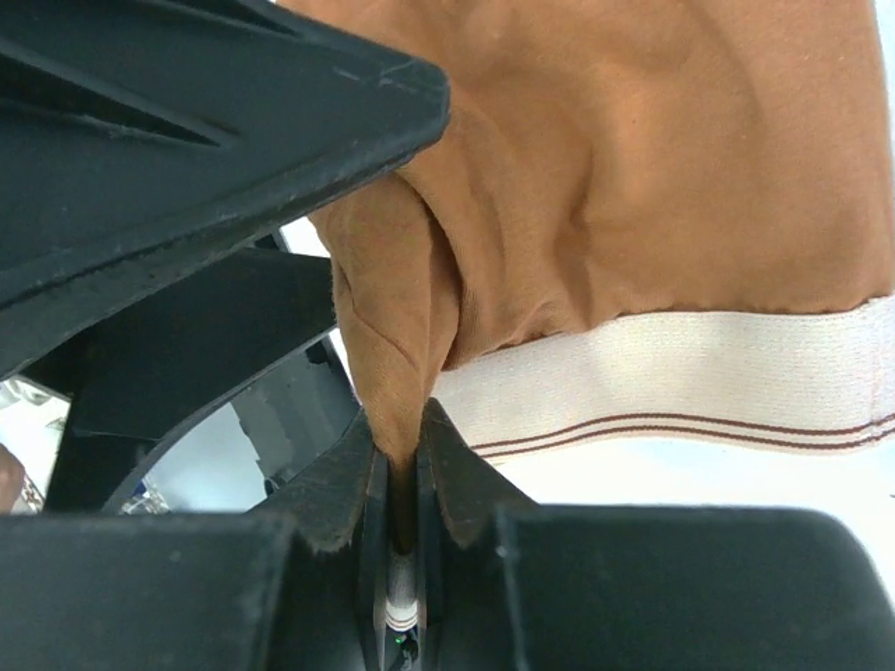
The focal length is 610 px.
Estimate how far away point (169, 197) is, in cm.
7.6
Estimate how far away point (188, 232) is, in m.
0.07
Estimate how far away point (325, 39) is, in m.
0.09
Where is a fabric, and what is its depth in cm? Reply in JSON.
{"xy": [655, 174], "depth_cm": 14.2}
